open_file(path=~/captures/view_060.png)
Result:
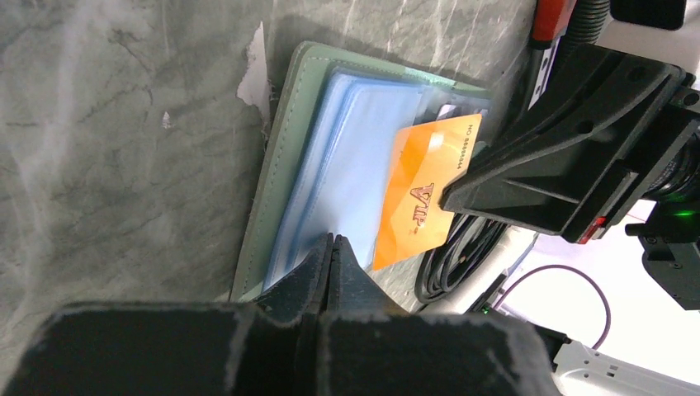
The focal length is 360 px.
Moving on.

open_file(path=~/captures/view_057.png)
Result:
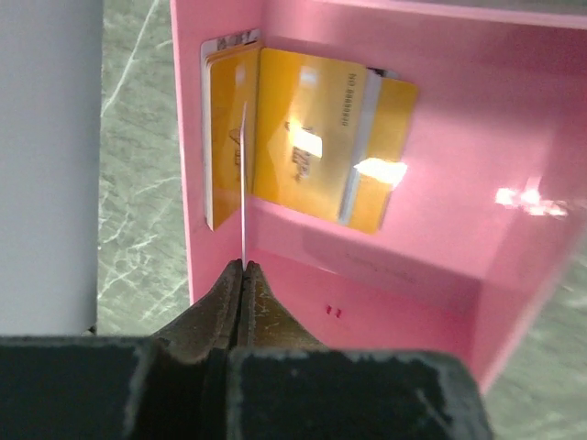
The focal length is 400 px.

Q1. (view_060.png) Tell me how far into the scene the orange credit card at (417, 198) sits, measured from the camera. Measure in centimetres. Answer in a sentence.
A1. Its depth is about 18.1 centimetres.

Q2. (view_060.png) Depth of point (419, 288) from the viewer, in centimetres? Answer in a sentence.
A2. It's about 28.9 centimetres away.

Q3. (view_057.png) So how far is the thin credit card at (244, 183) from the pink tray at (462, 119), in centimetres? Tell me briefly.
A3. 11.7 centimetres

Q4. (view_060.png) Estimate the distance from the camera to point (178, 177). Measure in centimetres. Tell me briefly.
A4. 9.5 centimetres.

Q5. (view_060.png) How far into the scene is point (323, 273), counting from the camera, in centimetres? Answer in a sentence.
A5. It's about 10.0 centimetres away.

